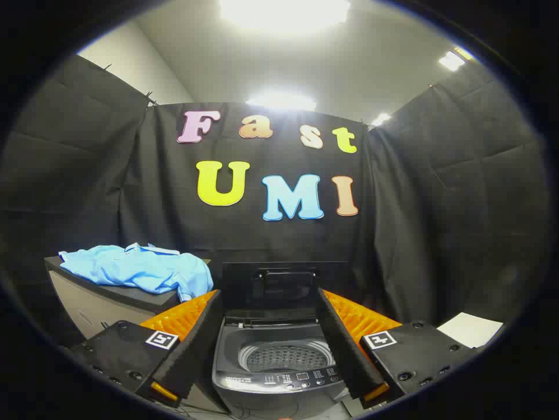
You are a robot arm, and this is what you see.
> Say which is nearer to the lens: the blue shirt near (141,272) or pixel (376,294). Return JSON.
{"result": "blue shirt near (141,272)"}
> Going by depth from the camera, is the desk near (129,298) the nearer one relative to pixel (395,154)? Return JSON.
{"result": true}
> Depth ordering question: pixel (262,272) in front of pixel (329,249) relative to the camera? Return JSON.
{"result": true}
